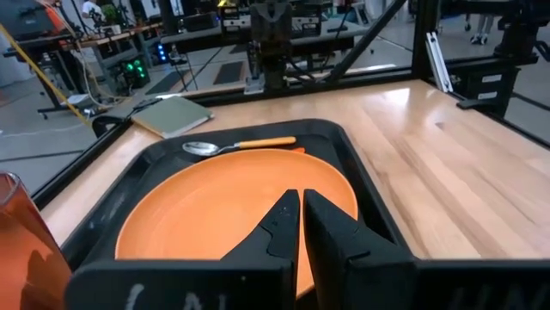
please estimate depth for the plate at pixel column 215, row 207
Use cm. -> ~34.7 cm
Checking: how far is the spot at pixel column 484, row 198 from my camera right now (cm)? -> ~30.2 cm
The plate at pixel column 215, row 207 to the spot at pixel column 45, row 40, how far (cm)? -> ~468.8 cm
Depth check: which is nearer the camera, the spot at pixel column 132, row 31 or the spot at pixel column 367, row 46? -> The spot at pixel column 367, row 46
